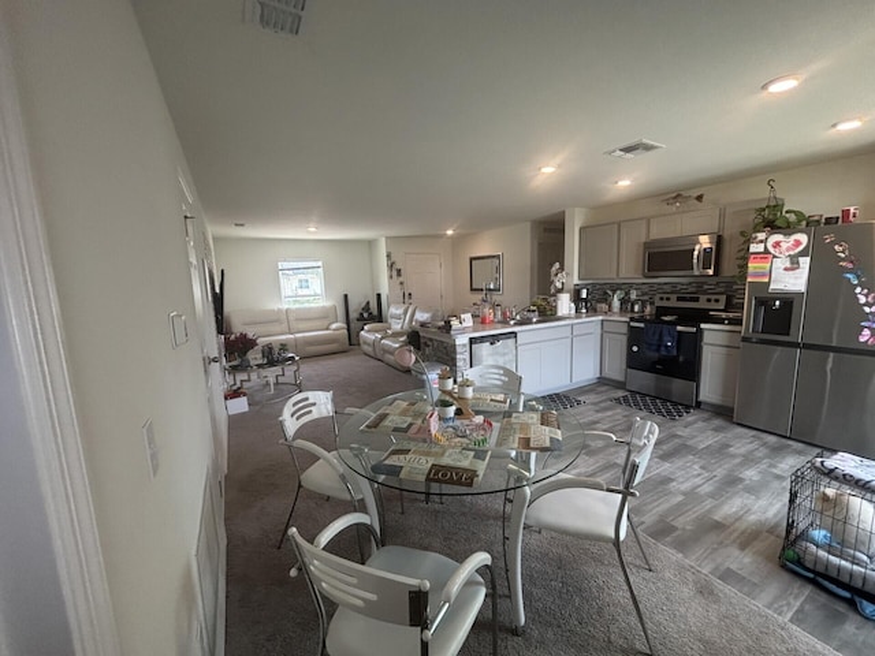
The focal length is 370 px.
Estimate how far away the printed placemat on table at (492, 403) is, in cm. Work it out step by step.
Opposite edges: (469, 401), (509, 402)
True size ≈ 23.9 cm
Apparent size = √((509 − 469)² + (402 − 401)²) = 40 px
Depth = focal length × true size ÷ apparent size = 370 × 23.9 ÷ 40 = 221.1 cm
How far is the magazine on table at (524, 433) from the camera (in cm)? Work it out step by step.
Opposite edges: (497, 431), (561, 431)
True size ≈ 31.2 cm
Apparent size = 561 − 497 = 64 px
Depth = focal length × true size ÷ apparent size = 370 × 31.2 ÷ 64 = 180.4 cm
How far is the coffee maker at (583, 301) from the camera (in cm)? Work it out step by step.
Opposite edges: (582, 285), (582, 313)
True size ≈ 39.4 cm
Apparent size = 313 − 285 = 28 px
Depth = focal length × true size ÷ apparent size = 370 × 39.4 ÷ 28 = 520.6 cm
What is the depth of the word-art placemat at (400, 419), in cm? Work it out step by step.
Opposite edges: (361, 426), (426, 428)
True size ≈ 35.7 cm
Apparent size = √((426 − 361)² + (428 − 426)²) = 65 px
Depth = focal length × true size ÷ apparent size = 370 × 35.7 ÷ 65 = 203.2 cm
